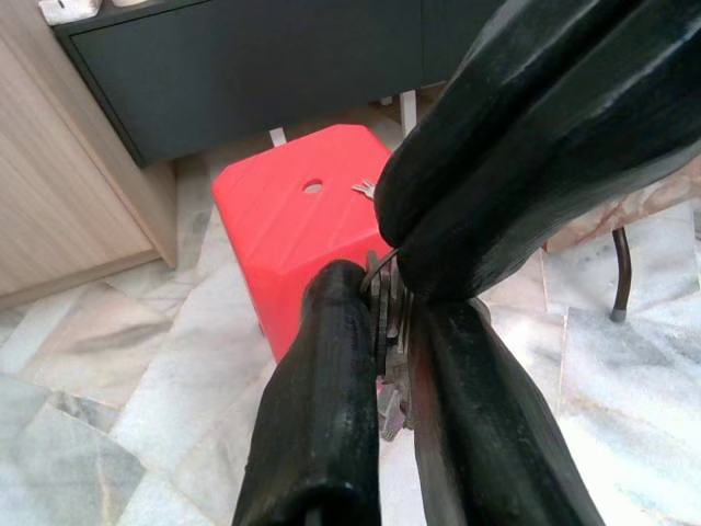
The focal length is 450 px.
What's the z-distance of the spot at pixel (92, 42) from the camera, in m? 0.910 m.
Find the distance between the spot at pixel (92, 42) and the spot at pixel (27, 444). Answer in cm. 84.3 cm.
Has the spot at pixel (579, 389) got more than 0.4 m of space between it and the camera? Yep.
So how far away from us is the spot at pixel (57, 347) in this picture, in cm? 107.5 cm.
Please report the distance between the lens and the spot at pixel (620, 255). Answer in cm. 86.8 cm.
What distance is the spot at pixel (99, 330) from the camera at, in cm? 109.3 cm.
